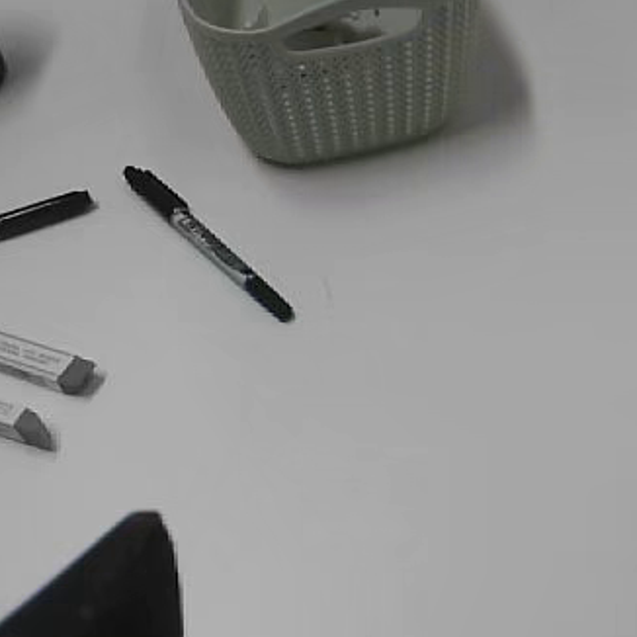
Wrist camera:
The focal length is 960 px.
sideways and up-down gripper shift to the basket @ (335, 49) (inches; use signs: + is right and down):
(-1.3, -1.0)
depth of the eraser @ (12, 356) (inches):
17.2
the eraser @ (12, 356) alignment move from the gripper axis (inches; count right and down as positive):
(-7.1, 3.9)
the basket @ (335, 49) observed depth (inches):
17.9
